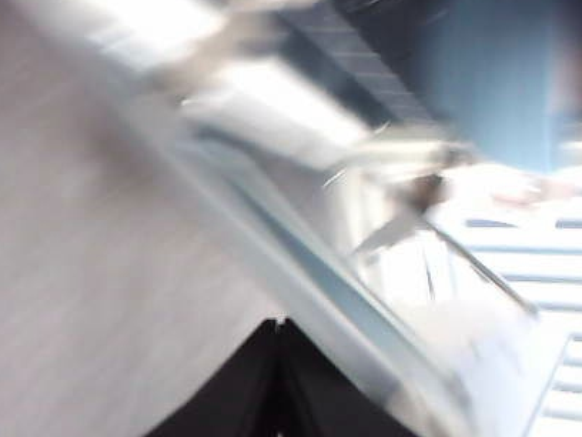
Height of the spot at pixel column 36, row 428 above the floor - 0 centimetres
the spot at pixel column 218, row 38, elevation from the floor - 6 centimetres
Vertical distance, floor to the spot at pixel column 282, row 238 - 10 centimetres
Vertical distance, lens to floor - 18 centimetres
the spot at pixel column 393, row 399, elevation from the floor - 14 centimetres
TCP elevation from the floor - 12 centimetres
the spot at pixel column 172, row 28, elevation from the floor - 5 centimetres
